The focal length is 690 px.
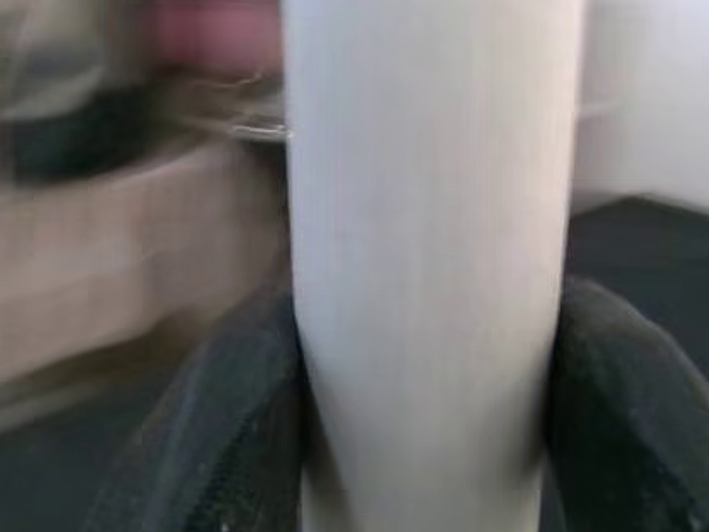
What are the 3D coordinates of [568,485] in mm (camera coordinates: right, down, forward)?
(25, 25, 80)

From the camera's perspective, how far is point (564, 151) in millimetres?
71

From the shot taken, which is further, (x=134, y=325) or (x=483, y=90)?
(x=134, y=325)

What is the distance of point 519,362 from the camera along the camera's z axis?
0.247 ft

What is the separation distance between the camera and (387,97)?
0.065 metres

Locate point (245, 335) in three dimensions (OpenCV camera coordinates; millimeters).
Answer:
(-12, 8, 77)

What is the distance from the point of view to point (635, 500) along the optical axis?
0.065 m

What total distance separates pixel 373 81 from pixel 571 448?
0.152 ft

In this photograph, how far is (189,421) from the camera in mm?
66

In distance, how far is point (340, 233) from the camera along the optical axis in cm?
7.1

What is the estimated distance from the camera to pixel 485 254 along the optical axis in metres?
0.069

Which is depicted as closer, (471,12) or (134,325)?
(471,12)

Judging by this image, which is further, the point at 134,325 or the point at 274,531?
the point at 134,325

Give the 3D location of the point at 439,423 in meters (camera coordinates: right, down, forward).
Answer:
(0.009, 0.017, 0.075)

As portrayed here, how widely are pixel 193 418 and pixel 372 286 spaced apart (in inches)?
0.85

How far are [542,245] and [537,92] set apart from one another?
0.016 meters

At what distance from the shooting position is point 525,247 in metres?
0.071

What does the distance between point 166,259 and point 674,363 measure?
797mm

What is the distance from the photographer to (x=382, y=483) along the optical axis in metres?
0.080
